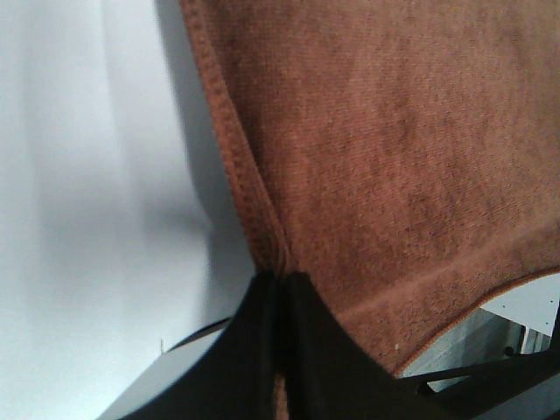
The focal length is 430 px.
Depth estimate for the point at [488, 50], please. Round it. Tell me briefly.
Roughly 9 in.
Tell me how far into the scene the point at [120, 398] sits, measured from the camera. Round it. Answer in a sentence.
The depth is 5 in.
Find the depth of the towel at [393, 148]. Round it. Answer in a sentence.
The towel at [393, 148] sits about 7 in away.
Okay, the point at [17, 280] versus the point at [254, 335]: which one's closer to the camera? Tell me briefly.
The point at [254, 335].
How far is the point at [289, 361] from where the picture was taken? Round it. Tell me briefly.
4 in, roughly.
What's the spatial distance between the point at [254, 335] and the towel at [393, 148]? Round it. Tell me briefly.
About 5 in apart.
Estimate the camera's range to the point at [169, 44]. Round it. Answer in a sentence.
That's 5 in.
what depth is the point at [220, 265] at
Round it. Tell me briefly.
About 6 in.
